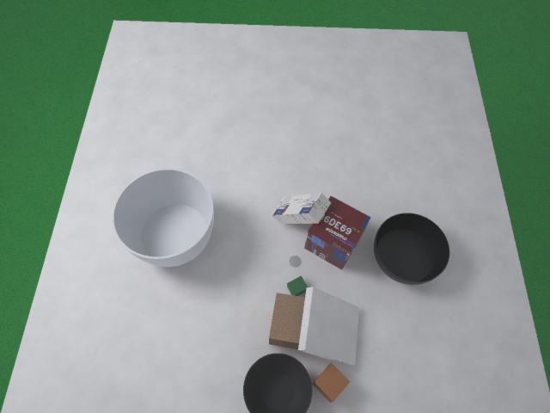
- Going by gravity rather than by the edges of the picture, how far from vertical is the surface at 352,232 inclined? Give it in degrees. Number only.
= 90
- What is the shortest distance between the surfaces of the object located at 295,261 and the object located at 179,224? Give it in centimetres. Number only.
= 16.6
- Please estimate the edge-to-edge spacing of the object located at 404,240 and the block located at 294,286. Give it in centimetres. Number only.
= 14.4
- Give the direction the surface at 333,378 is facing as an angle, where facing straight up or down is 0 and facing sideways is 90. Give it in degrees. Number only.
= 0
